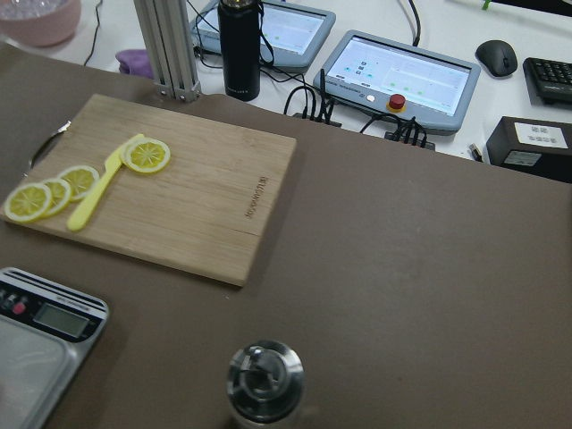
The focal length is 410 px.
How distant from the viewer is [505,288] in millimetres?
506

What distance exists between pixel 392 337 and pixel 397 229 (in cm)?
14.3

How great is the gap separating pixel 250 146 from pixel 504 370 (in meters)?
0.41

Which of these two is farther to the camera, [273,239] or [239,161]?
[239,161]

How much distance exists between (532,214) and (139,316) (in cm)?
52.4

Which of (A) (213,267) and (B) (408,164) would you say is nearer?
(A) (213,267)

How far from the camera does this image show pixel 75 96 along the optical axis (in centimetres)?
60.9

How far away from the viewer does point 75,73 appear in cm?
64.4

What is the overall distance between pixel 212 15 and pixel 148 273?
0.61 meters

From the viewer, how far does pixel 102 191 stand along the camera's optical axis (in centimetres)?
51.9

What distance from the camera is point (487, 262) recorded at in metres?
0.52

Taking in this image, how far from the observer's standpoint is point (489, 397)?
0.44 meters

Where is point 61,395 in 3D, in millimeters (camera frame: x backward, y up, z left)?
(-406, -180, 223)

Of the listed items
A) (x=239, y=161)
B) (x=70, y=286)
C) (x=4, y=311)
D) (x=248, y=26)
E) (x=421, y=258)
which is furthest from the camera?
(x=248, y=26)

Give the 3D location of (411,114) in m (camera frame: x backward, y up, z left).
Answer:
(-0.748, 0.178, -0.225)

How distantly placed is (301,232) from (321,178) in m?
0.09

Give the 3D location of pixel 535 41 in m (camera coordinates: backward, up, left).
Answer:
(-0.935, 0.390, -0.565)

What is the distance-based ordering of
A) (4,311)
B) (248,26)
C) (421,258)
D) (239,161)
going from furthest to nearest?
(248,26) → (239,161) → (421,258) → (4,311)

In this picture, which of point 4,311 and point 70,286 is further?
point 70,286

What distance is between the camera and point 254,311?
47.4cm

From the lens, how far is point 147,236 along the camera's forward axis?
1.632 ft

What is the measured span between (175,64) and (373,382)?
512 millimetres

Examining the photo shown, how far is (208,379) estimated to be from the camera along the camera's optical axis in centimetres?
43.2
